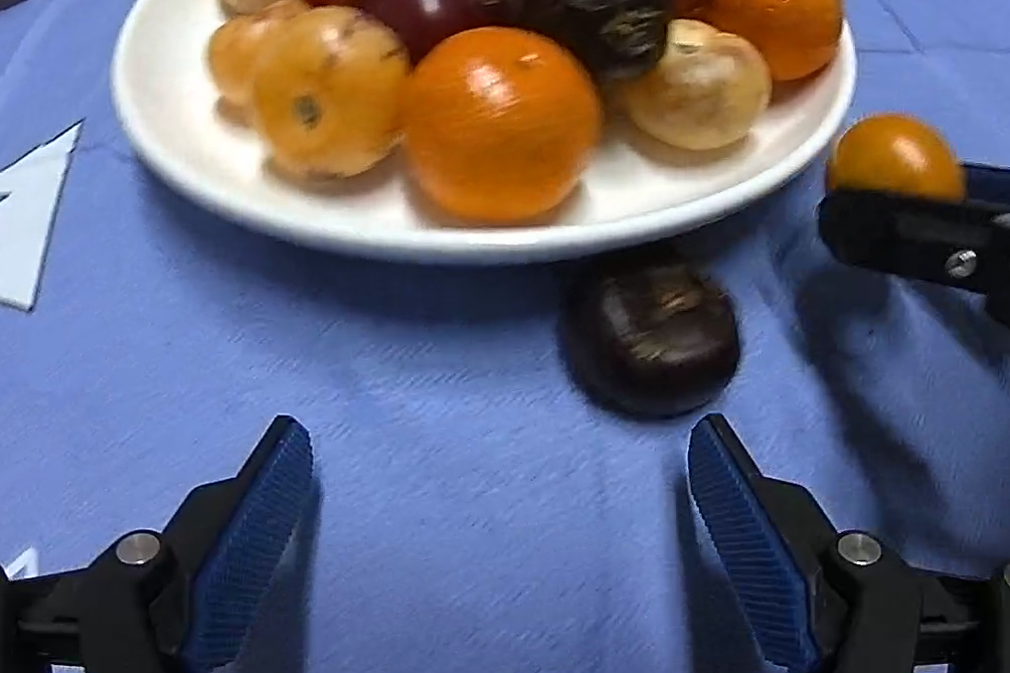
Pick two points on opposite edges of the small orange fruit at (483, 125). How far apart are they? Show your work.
Real span ≈ 4.6 cm
Opposite edges: (403, 125), (601, 125)
Span in pixels = 601 - 403 = 198 px
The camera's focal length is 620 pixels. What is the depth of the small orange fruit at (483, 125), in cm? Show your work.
Depth = focal length × real span / span in pixels = 620 × 4.6 / 198 = 14.4 cm
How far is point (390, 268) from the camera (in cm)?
16.2
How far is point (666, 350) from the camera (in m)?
0.12
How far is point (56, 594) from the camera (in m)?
0.06
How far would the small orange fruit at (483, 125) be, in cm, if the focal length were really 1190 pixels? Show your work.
Depth = focal length × real span / span in pixels = 1190 × 4.6 / 198 = 27.6 cm
